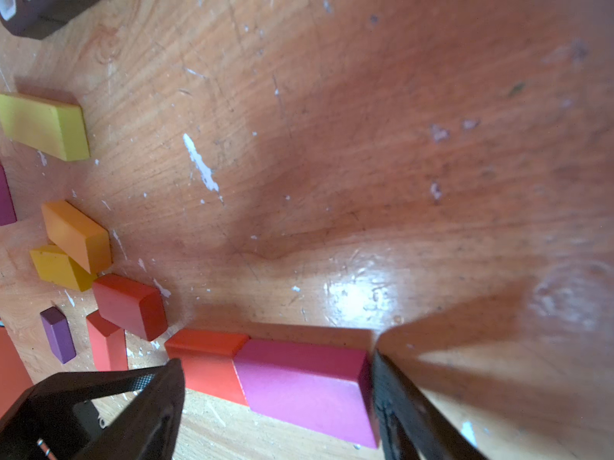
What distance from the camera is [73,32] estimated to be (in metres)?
0.124

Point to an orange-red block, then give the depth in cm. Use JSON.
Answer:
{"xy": [208, 364], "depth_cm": 12.6}

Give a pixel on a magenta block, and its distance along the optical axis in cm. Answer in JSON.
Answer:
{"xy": [306, 388], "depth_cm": 10.1}

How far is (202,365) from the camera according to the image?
0.128 m

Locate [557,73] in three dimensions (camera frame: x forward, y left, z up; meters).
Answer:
(0.061, -0.053, 0.031)

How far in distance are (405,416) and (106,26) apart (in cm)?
19.3

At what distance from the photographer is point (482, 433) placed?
0.094 m

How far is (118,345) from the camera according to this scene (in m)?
0.201

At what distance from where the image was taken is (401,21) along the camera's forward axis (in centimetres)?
6.9

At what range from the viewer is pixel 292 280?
110 mm

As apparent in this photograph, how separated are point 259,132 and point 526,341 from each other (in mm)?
102

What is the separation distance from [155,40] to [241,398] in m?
0.158

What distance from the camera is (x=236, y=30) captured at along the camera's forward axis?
3.44 inches

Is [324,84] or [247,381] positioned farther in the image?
[247,381]

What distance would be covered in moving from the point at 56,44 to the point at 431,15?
0.648 feet

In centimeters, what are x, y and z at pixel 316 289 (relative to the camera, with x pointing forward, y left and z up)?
(10.6, -0.3, -2.2)

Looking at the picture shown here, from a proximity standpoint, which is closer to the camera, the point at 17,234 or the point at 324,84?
the point at 324,84

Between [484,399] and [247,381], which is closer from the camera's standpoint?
[484,399]

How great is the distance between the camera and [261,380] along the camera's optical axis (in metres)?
0.111
